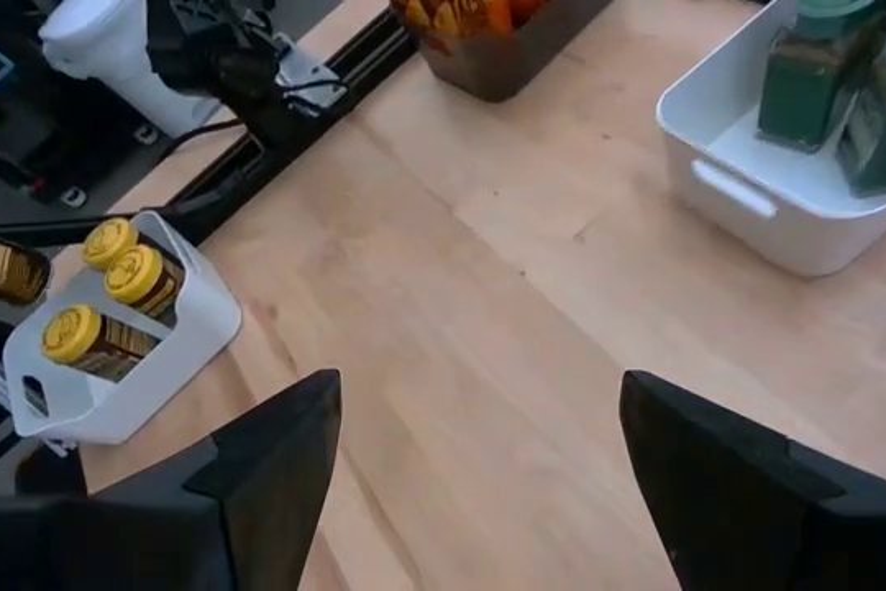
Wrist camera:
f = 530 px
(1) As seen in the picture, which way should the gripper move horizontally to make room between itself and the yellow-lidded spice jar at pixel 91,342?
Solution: Right.
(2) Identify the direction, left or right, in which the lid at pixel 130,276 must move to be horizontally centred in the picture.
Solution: Right.
